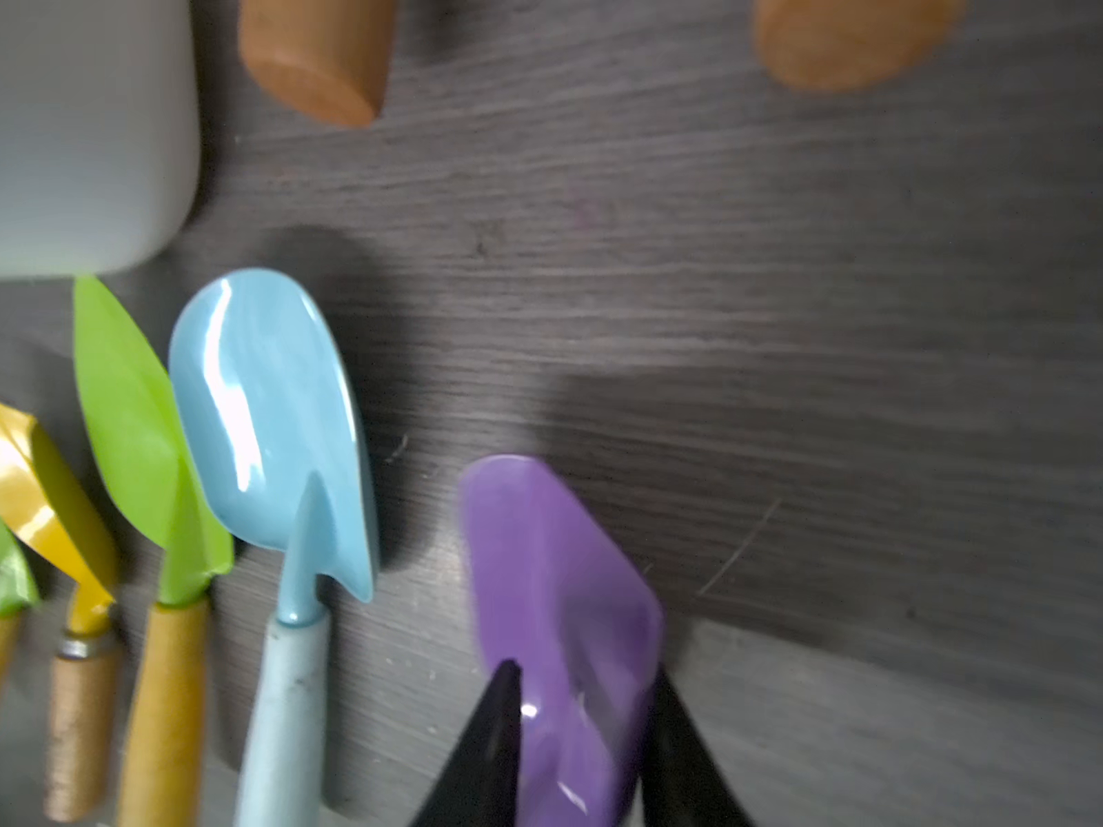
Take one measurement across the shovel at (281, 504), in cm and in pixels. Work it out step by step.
True size ≈ 15.3 cm
Edge pixels: (247, 269), (321, 778)
Apparent size = √((321 - 247)² + (778 - 269)²) = 514 px
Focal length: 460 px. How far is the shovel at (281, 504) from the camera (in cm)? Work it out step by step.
Distance = focal length · true size / apparent size = 460 · 15.3 / 514 = 13.7 cm
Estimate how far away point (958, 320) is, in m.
0.078
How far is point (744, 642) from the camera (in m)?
0.105
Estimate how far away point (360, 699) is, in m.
0.163
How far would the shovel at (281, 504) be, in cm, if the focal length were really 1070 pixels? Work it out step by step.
Distance = focal length · true size / apparent size = 1070 · 15.3 / 514 = 31.9 cm
